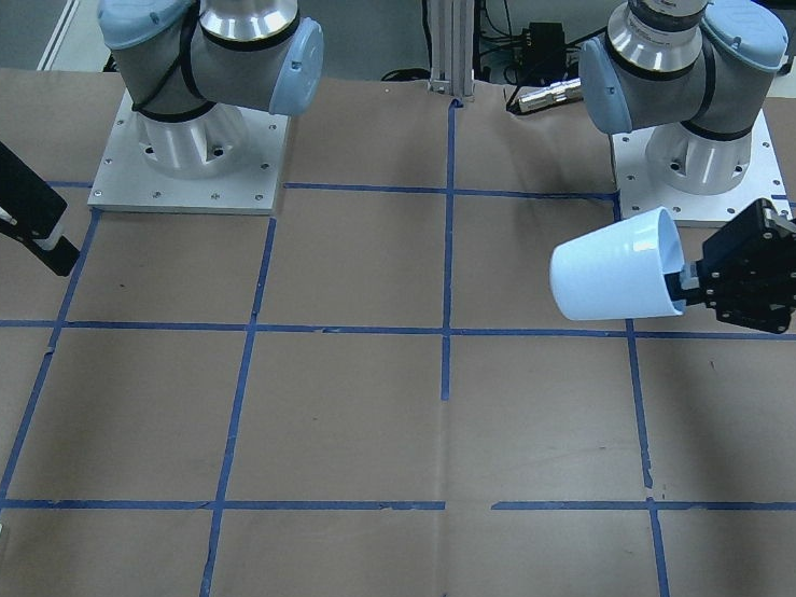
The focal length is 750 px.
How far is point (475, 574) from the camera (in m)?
0.82
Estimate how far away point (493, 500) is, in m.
0.86
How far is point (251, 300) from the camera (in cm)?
98.5
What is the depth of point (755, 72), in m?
0.94
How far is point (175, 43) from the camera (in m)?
0.90
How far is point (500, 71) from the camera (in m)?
2.24
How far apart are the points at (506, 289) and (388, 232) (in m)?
0.19
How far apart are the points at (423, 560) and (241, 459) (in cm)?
24.6
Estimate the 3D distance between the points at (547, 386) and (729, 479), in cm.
24.5
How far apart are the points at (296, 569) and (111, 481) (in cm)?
24.2
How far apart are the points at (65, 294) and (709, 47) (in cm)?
87.1
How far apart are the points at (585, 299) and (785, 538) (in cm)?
48.0
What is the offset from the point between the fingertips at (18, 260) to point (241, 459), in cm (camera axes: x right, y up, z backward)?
3.8, -17.0, -34.0
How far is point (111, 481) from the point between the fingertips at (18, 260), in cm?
38.7
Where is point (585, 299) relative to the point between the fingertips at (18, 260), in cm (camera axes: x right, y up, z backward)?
40.0, -2.7, -0.1
